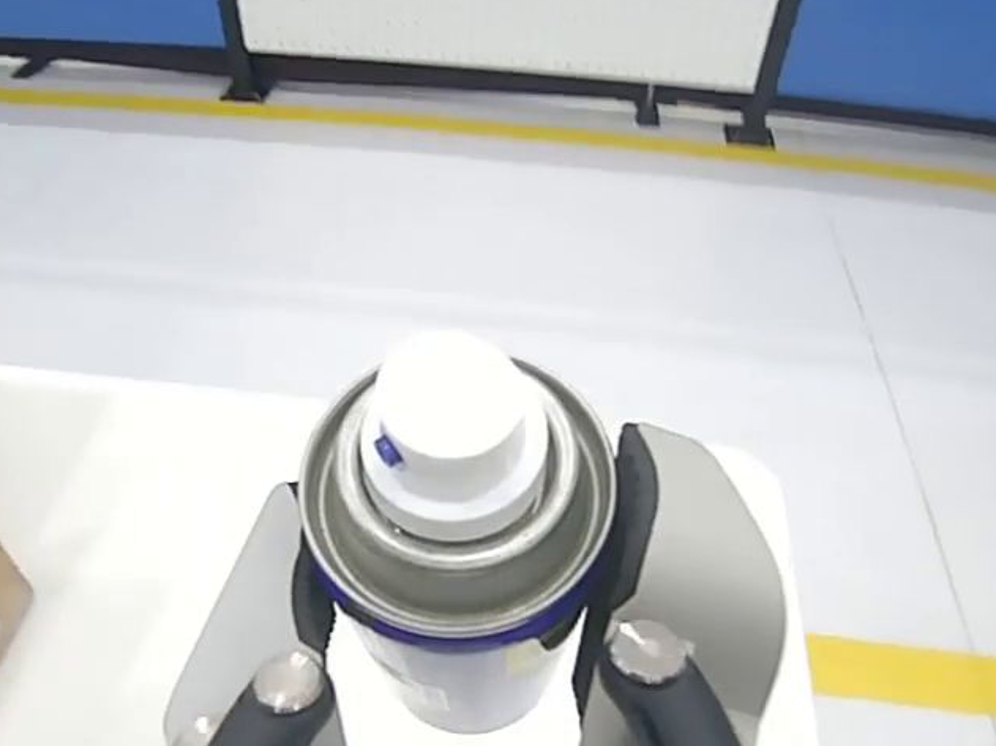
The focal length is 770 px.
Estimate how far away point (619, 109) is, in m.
2.12
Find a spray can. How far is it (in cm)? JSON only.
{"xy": [460, 488], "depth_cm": 8.9}
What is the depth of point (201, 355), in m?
1.40
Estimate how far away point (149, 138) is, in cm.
195.6
